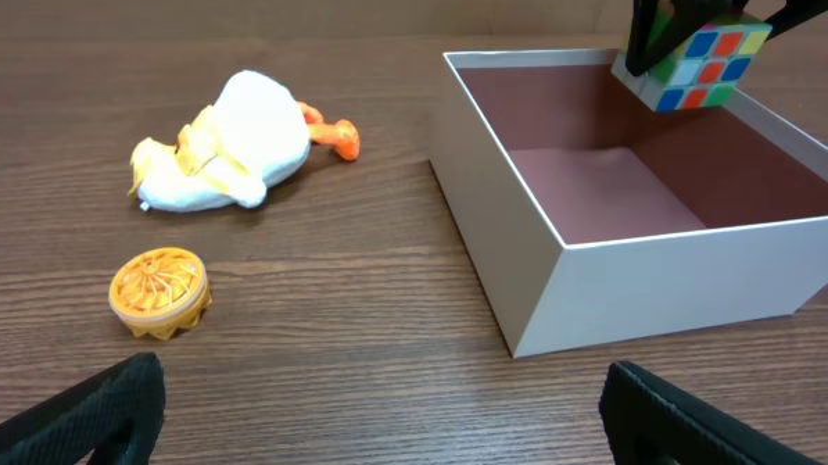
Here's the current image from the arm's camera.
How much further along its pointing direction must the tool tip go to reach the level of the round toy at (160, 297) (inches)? around 5.1 inches
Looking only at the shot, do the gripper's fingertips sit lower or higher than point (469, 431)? higher
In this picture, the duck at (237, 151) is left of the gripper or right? left
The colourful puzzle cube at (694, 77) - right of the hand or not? yep
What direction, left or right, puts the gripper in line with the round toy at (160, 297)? left
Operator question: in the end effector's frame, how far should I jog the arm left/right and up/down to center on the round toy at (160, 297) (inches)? 4.8 inches left; 2.9 inches down
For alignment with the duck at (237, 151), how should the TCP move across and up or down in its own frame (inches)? 3.9 inches left; 0.8 inches down
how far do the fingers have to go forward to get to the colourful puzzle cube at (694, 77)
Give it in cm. around 23.3 centimeters
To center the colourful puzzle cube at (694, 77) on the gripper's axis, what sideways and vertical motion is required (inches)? 8.0 inches right; 1.0 inches up
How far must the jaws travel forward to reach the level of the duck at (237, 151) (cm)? around 22.0 centimeters
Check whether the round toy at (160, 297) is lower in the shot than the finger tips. nope
